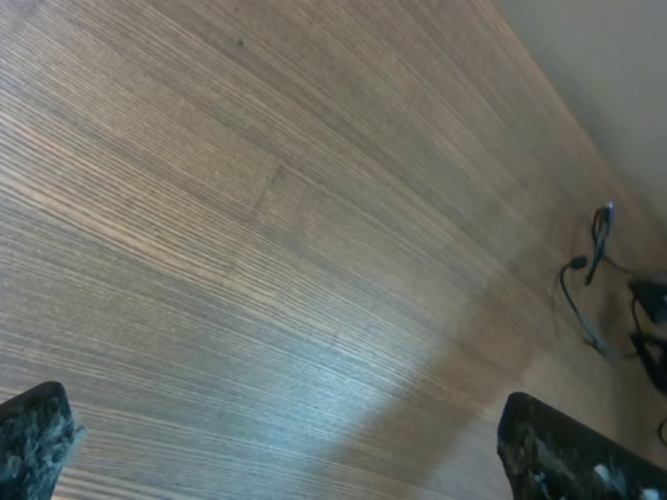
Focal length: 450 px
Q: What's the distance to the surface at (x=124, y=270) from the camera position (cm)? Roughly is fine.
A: About 25cm.
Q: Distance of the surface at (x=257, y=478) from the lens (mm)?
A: About 306mm.
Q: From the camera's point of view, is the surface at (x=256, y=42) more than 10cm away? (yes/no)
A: Yes.
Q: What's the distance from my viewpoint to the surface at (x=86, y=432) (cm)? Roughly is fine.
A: About 24cm.
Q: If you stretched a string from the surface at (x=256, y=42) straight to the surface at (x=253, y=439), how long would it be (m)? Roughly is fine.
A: About 0.27m.
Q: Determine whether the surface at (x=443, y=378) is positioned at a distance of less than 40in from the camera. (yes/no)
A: Yes.
